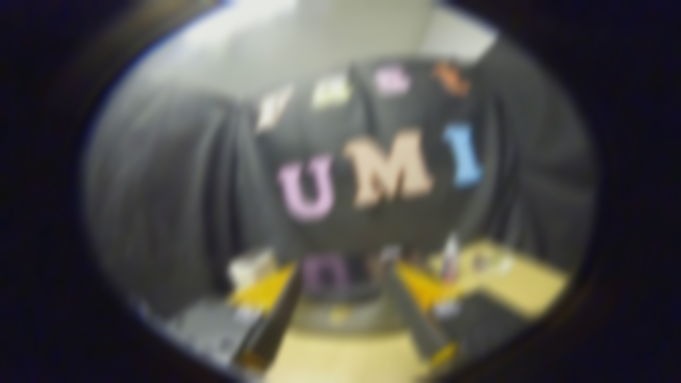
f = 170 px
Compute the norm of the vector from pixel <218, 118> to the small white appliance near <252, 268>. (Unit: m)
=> 1.077 metres
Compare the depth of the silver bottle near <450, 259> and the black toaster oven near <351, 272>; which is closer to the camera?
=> the black toaster oven
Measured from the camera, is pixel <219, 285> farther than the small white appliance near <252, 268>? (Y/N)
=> Y
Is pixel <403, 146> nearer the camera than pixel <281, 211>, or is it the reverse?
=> pixel <403, 146>
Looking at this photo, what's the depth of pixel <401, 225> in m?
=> 0.717 metres
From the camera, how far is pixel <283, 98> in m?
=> 0.875 metres
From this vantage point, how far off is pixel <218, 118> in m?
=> 0.806 metres
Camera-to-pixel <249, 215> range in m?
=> 0.879 metres
